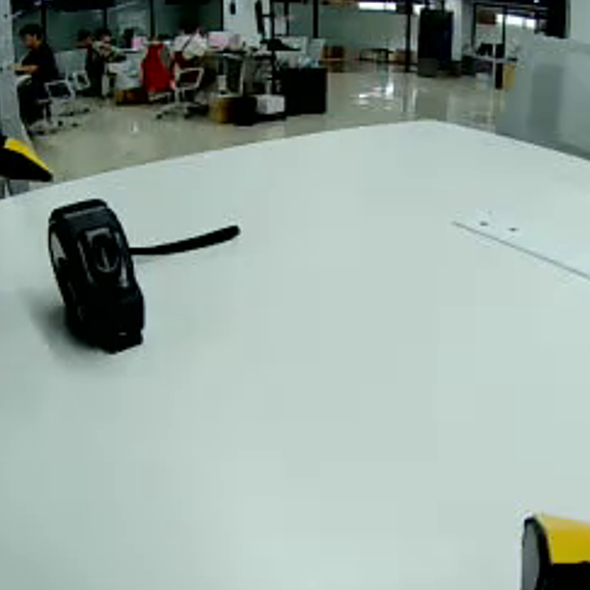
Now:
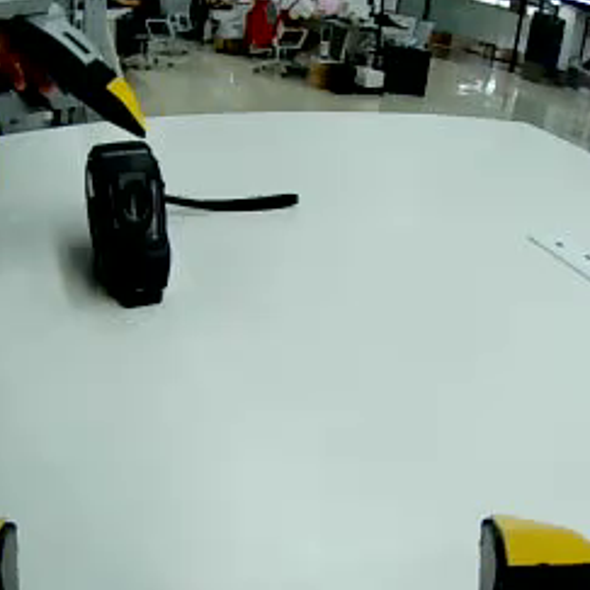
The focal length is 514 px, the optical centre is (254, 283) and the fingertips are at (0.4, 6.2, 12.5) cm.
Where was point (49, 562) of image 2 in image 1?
out of view
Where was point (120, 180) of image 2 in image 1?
[87, 237]
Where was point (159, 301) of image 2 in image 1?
[140, 342]
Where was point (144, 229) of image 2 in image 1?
[116, 278]
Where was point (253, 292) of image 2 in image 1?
[221, 320]
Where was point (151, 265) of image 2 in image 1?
[126, 311]
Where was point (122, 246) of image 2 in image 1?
[98, 297]
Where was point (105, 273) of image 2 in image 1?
[85, 324]
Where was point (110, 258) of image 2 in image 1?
[89, 309]
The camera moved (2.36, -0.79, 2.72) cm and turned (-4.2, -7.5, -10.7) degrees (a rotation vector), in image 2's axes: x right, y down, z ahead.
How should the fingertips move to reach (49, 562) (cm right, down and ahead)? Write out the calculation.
Match in image 1: out of view, so can't triangulate
Depth: about 16.6 cm
Right of the camera: about -7.9 cm
Down from the camera: about 10.7 cm
From the fingertips = (right, down, depth) - fingertips = (-7.9, 10.7, 16.6) - (0.4, 6.2, 12.5) = (-8.3, 4.5, 4.1) cm
If I closed now, would that point be between the fingertips? no
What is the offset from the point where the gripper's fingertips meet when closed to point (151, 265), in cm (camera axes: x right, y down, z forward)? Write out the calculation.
Match in image 1: (126, 311)
Lens distortion: small
Corrected for the turn = (126, 311) rotated by (4.2, 7.5, 10.7) degrees = (196, 256)
Shift in x = 196 - 151 = 45 px
Pixels from centre = 196 - 254 = -58 px
Depth = (focal length * move right - pixels from centre * move ahead) / shift = (514 * 2.36 - (-58) * 2.72) / 45 = (1213.04 - (-157.76)) / 45 = 1370.8 / 45 = 30.5 cm
Right of the camera = (x - centre x) * depth / focal length = (151 - 254) * 30.5 / 514 = -6.1 cm
Down from the camera = (y - centre y) * depth / focal length = (265 - 283) * 30.5 / 514 = -1.1 cm
From the fingertips = (right, down, depth) - fingertips = (-6.1, -1.1, 30.5) - (0.4, 6.2, 12.5) = (-6.5, -7.3, 18.0) cm
If I closed now, would that point be between the fingertips? no
